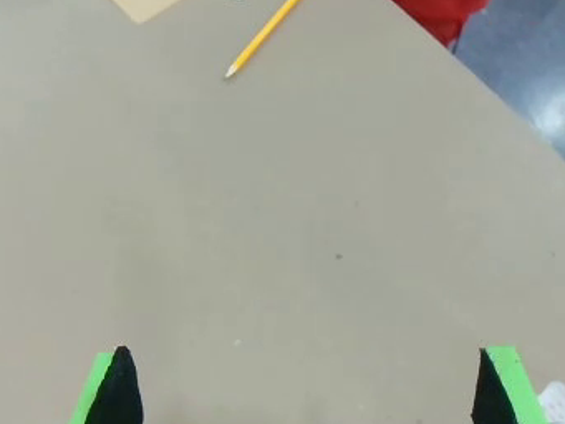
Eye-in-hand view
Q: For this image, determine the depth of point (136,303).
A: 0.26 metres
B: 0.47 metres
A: B
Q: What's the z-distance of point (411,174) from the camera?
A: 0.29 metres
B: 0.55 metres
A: B
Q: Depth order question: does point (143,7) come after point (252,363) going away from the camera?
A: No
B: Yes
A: B
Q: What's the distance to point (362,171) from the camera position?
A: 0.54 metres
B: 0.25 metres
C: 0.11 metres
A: A
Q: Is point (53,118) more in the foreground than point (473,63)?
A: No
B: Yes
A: B
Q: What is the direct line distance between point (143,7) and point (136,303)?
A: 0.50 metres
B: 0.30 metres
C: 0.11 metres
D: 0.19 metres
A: B
